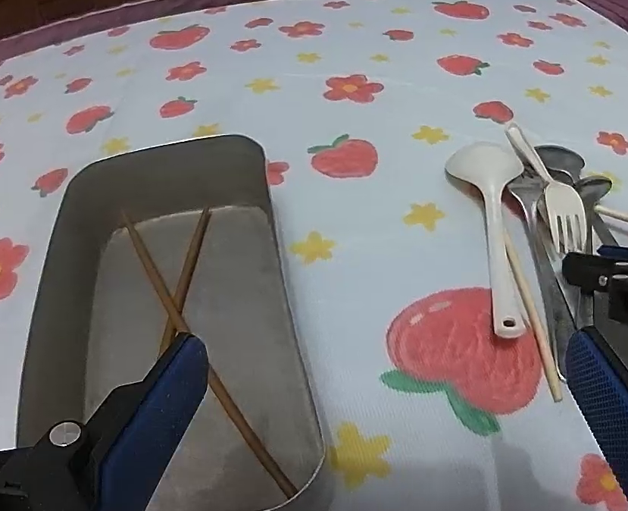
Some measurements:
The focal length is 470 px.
more remote of the surface at (473, 133) and the surface at (260, 288): The surface at (473, 133).
more remote of the surface at (49, 413) and the surface at (82, 274): The surface at (82, 274).
more remote of the surface at (296, 405) and the surface at (186, 351): The surface at (296, 405).
sensor-to-surface at (512, 271) distance: 25 centimeters.
